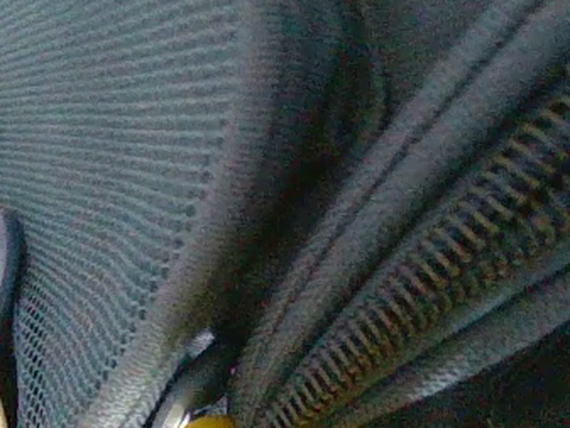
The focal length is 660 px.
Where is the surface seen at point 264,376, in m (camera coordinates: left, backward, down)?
(0.002, -0.078, 0.019)

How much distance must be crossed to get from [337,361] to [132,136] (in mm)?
45

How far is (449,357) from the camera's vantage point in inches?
2.80

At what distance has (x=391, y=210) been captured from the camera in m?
0.068

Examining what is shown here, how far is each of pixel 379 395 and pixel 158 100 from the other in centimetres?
4.9

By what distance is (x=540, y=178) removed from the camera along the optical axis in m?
0.062

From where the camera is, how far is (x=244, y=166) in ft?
0.262

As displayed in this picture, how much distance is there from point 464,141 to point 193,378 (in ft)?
0.166

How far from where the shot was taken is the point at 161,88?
0.299ft

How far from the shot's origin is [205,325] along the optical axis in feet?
0.293

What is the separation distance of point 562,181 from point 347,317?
26 mm

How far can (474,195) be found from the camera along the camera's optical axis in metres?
0.064

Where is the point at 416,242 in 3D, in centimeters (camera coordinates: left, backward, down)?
(-1.3, -6.8, 0.3)

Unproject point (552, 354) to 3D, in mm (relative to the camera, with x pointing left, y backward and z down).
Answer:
(-32, -82, 17)

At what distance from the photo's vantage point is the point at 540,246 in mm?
64

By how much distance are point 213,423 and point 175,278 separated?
0.065ft

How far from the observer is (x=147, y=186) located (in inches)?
3.65

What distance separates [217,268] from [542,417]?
0.143 ft
